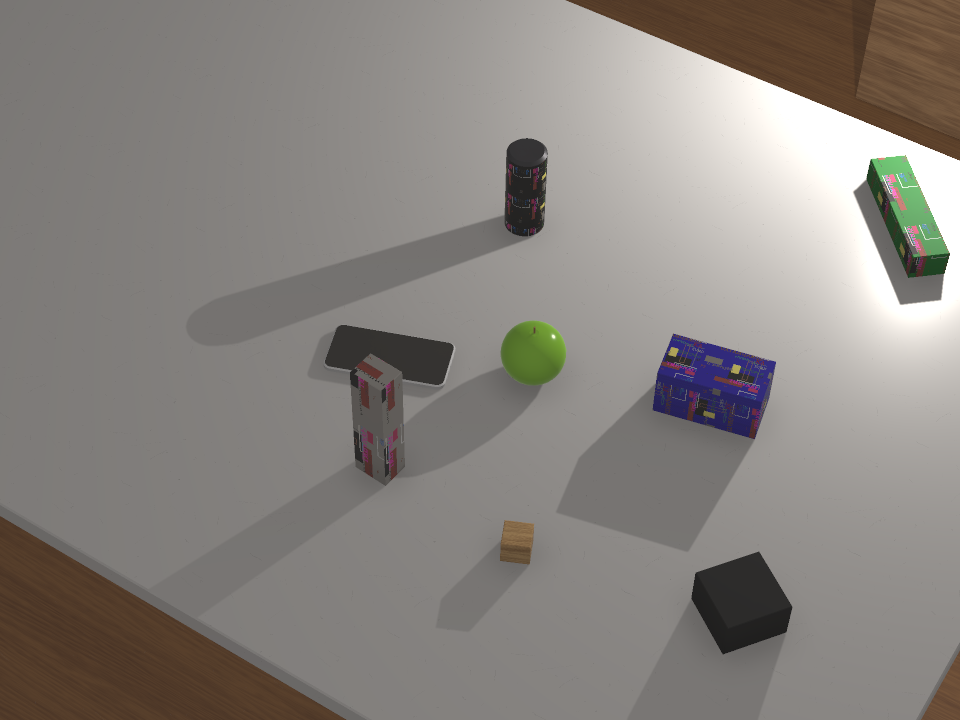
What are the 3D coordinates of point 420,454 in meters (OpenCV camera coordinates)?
(-0.071, 0.113, 2.291)

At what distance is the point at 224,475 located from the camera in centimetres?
226.6

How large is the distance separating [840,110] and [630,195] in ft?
5.146

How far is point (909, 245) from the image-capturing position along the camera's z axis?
2476 mm

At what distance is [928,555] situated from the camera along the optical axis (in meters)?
2.202

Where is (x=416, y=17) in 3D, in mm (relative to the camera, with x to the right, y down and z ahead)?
(-94, -507, 2831)

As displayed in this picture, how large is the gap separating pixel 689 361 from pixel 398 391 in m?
0.371

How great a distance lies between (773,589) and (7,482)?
900 mm

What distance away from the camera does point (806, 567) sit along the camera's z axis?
2.189 metres

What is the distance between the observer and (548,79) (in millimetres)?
2742

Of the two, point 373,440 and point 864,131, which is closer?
point 373,440

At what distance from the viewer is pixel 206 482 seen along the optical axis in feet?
7.412

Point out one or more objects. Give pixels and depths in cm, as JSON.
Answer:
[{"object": "box", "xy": [713, 386], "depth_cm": 227.3}, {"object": "cube", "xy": [517, 542], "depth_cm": 216.5}]

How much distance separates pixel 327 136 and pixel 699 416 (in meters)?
0.699

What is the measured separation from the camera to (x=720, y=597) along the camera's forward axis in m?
2.097

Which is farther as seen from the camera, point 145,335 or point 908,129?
point 908,129

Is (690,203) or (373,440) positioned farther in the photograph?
(690,203)

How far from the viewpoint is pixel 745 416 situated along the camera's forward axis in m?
2.286
